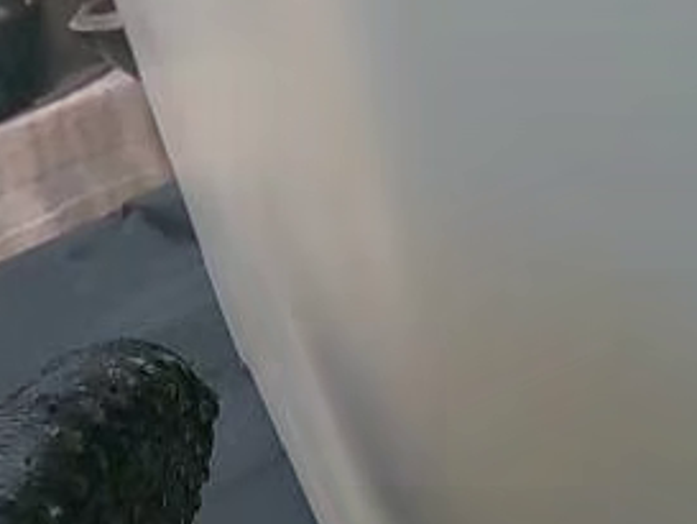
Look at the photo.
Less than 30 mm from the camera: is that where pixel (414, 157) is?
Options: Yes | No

No

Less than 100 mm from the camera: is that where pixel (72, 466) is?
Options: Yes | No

Yes

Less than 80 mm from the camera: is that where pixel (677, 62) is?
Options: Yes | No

Yes

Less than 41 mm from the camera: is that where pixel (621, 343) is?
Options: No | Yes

No

